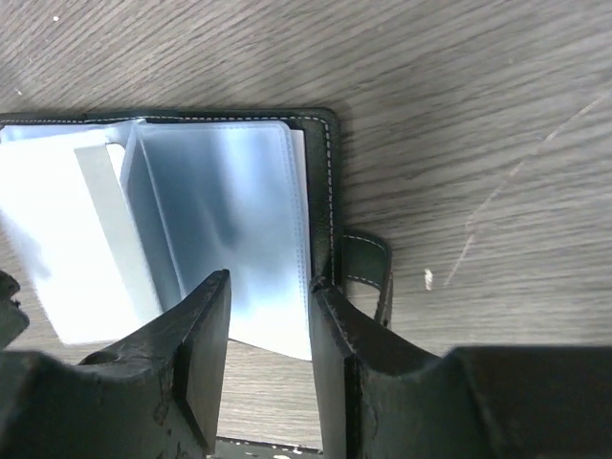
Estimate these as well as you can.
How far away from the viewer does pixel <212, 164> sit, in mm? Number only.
144
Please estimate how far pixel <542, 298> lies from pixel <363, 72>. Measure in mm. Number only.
87
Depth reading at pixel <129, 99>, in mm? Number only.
151
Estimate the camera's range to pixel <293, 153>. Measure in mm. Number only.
132
